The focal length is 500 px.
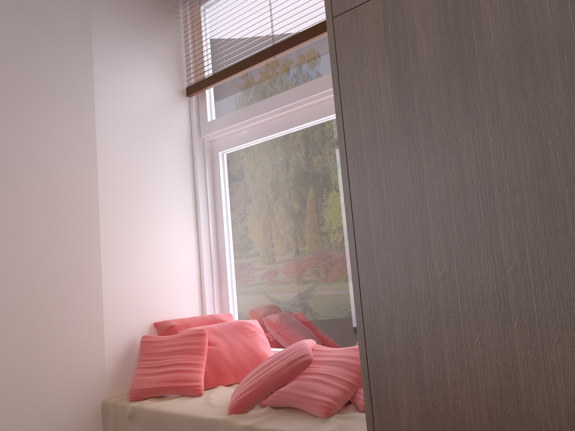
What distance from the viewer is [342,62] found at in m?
1.51

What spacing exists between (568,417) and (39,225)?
212 cm

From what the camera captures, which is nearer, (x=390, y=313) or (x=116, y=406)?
(x=390, y=313)

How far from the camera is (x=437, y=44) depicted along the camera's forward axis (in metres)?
1.32

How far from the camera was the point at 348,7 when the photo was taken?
4.93ft

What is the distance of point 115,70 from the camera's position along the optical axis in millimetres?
2591

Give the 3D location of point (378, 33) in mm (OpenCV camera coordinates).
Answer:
(261, -523, 1433)

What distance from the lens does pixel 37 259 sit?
7.27 ft

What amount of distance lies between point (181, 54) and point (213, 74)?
0.34m

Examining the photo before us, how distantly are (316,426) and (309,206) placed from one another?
1.15m

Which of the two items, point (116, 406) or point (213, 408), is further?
point (116, 406)

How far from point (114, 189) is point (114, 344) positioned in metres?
0.75

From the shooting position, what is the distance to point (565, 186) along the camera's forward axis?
1107 millimetres

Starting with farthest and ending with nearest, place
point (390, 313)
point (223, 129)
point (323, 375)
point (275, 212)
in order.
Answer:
point (223, 129)
point (275, 212)
point (323, 375)
point (390, 313)

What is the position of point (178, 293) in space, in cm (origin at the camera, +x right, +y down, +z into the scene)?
(-59, 42, 269)

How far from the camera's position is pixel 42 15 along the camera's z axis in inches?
93.8

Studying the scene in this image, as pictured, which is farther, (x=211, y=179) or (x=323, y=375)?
(x=211, y=179)

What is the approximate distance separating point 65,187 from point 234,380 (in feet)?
3.95

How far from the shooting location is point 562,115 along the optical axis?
3.66 feet

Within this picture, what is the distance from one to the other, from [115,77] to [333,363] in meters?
1.80

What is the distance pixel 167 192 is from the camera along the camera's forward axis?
273cm

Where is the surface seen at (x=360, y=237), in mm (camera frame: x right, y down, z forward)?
(211, 65, 1448)

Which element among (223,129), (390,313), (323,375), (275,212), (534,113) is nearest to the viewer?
(534,113)
